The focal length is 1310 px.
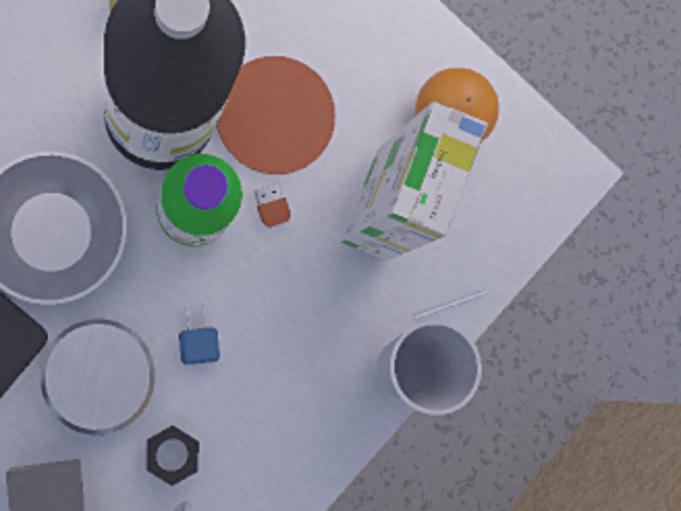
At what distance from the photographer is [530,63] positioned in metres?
1.784

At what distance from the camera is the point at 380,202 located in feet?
3.033

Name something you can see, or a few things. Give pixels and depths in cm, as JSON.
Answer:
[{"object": "can", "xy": [96, 377], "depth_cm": 96.7}]

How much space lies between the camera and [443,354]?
101.3 centimetres

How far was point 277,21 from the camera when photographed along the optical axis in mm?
1052

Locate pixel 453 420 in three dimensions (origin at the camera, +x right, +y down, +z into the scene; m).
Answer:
(0.144, 0.211, 1.719)

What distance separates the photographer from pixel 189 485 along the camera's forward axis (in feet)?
3.302

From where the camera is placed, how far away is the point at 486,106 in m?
1.016

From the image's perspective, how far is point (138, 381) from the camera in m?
0.972

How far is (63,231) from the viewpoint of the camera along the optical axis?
1.003 meters

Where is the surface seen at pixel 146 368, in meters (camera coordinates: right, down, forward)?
(-0.144, 0.084, 0.974)
